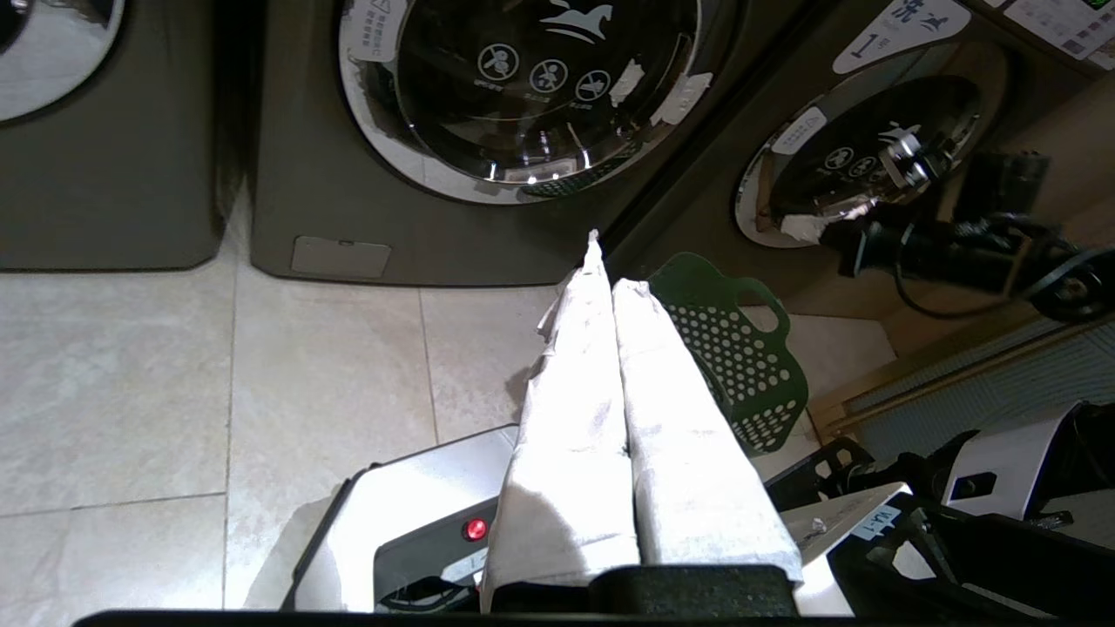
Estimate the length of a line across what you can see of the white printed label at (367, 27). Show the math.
Actual span ≈ 6.0 cm
Endpoints: (346, 25), (399, 32)
Span in the image = sqrt((399 - 346)^2 + (32 - 25)^2) = 53 px
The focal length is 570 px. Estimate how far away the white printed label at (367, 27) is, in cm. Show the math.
Depth = focal length * actual span / span in the image = 570 * 6.0 / 53 = 64.5 cm
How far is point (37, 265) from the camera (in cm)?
86.9
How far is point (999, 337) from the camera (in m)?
1.16
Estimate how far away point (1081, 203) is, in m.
1.39
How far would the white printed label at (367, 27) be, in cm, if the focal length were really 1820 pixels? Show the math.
Depth = focal length * actual span / span in the image = 1820 * 6.0 / 53 = 206.0 cm
